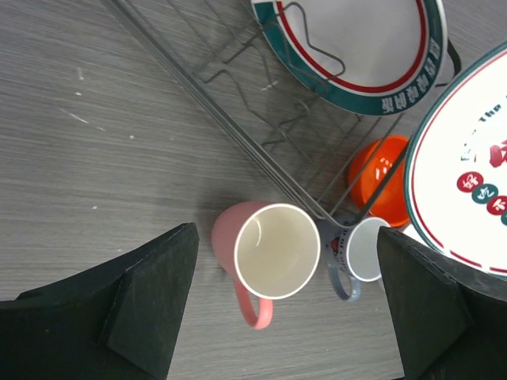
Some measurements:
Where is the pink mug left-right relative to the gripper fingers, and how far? Left: 2.6 cm
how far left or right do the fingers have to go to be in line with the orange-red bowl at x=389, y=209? Right: 12.8 cm
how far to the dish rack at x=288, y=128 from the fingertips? Roughly 27.1 cm
